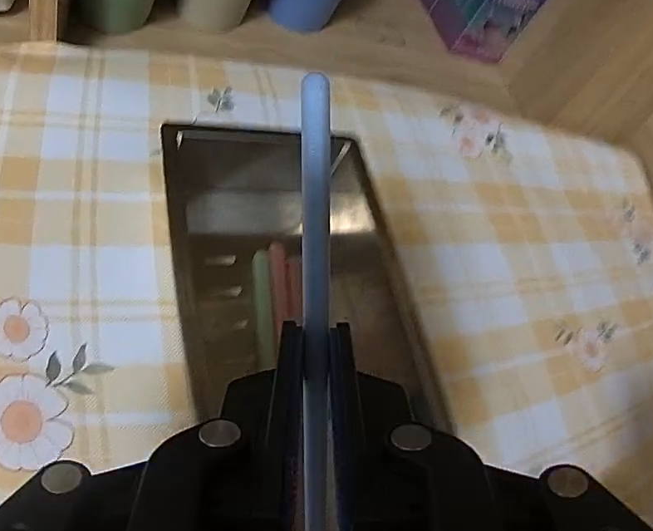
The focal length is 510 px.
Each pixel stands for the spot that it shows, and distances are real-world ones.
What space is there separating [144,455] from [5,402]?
5.8cm

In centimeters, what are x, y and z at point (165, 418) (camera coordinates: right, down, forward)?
(-6.2, 6.1, 18.7)

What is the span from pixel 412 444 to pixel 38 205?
198mm

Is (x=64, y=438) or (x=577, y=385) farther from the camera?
(x=577, y=385)

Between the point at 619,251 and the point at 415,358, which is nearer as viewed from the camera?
the point at 415,358

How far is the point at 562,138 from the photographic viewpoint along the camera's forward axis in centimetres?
40.9

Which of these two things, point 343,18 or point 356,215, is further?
point 343,18

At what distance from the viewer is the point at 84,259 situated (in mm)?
202

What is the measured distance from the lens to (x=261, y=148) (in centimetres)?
22.8

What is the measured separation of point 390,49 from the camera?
1.368 ft

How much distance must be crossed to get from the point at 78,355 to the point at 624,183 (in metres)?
0.466

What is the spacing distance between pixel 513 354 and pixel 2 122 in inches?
11.76

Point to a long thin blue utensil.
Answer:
(315, 234)

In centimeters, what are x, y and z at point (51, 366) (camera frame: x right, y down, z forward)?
(-10.6, 4.2, 17.7)

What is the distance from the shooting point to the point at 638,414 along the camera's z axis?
29.2 cm

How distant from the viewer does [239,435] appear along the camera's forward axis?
0.078 m

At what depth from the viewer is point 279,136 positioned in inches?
9.05

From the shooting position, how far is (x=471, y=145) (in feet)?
1.156

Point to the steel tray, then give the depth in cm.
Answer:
(375, 251), 22.0 cm
